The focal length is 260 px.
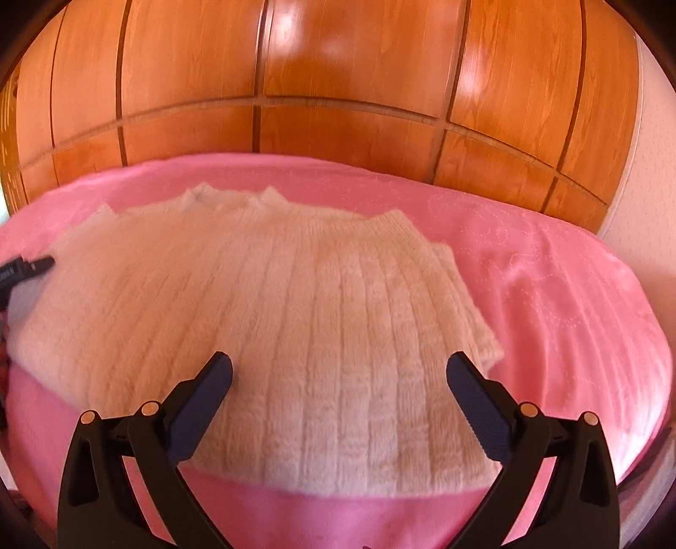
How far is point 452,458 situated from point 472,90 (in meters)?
0.620

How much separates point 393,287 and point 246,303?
0.108m

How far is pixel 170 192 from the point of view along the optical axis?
0.321 m

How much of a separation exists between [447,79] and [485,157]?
0.205m

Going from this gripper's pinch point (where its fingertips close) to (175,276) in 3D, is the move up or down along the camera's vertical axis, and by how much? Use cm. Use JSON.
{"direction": "up", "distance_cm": 4.0}

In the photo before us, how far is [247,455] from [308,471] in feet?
0.098

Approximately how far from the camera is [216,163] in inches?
16.90

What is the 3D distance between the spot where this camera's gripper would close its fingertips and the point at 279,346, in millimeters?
40

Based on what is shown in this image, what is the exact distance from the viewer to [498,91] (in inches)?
15.00

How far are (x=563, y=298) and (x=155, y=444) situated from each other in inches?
15.91

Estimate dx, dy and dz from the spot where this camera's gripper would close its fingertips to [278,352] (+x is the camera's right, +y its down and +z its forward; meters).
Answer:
(-0.037, 0.005, 0.014)

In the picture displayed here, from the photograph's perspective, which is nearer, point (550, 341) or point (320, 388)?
point (320, 388)

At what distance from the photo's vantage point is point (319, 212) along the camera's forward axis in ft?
0.900

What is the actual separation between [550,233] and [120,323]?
67.2cm

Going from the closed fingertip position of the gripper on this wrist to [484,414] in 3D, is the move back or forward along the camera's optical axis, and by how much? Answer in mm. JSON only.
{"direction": "back", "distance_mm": 57}

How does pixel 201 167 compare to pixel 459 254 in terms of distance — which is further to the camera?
pixel 201 167

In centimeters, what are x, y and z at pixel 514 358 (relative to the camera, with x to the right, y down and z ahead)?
(14.4, 6.4, 17.3)

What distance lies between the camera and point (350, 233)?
0.247m

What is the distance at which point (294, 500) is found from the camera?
8.9 centimetres

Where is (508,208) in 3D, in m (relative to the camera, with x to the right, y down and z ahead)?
(0.368, -0.157, 0.465)

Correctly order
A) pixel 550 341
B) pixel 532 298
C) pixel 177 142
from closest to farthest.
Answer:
pixel 550 341, pixel 532 298, pixel 177 142

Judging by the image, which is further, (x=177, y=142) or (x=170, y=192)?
(x=177, y=142)

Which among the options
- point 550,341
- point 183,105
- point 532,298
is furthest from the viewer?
point 183,105

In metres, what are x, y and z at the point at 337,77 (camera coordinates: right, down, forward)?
(-0.005, -0.393, 0.391)

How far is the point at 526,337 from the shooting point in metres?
0.192

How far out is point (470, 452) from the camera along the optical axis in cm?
10.7

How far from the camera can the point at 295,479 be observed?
0.095 metres
